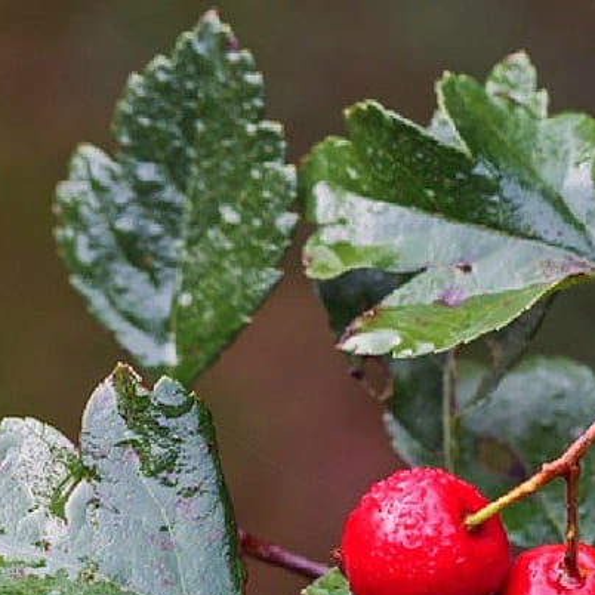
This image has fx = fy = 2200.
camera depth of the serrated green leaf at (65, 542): 14 cm
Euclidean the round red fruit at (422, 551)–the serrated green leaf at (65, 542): 2 cm
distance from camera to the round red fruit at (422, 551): 14 cm
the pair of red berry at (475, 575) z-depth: 14 cm
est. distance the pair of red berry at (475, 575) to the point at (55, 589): 3 cm
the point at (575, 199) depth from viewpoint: 16 cm
